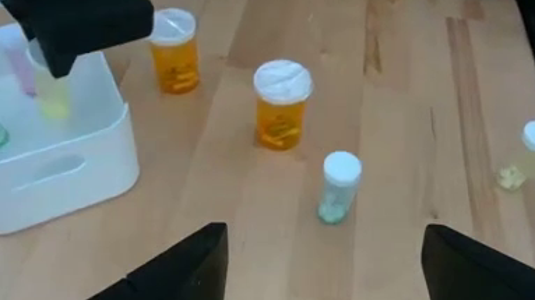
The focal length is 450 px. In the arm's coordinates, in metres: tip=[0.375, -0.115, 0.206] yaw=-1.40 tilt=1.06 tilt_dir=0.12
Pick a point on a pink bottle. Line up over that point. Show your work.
Pink bottle: pixel (7, 35)
Spot straight below the gripper: below the picture
Offset right in the picture ≈ -0.230 m
Offset up in the picture ≈ 0.272 m
Picture right, in the arm's axes = (cos(yaw), sin(yaw)) = (cos(-1.40), sin(-1.40)) = (0.170, -0.985)
Picture up, in the arm's axes = (-sin(yaw), cos(yaw)) = (0.985, 0.170)
Move = offset right × picture right + offset up × picture up = -0.230 × (0.170, -0.985) + 0.272 × (0.985, 0.170) = (0.229, 0.273) m
Goal = tip + move = (0.375, -0.115) + (0.229, 0.273) = (0.604, 0.158) m
Length of the move = √(0.229² + 0.273²) = 0.356 m
Lined up already (within 0.02 m)? 0.356 ≥ 0.02, so no
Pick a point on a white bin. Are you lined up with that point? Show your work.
White bin: pixel (63, 166)
Spot straight below the gripper: below the picture
Offset right in the picture ≈ -0.146 m
Offset up in the picture ≈ 0.143 m
Picture right, in the arm's axes = (cos(yaw), sin(yaw)) = (cos(-1.40), sin(-1.40)) = (0.170, -0.985)
Picture up, in the arm's axes = (-sin(yaw), cos(yaw)) = (0.985, 0.170)
Move = offset right × picture right + offset up × picture up = -0.146 × (0.170, -0.985) + 0.143 × (0.985, 0.170) = (0.116, 0.168) m
Goal = tip + move = (0.375, -0.115) + (0.116, 0.168) = (0.491, 0.053) m
Length of the move = √(0.116² + 0.168²) = 0.204 m
Lined up (within 0.02 m)? 0.204 ≥ 0.02, so no
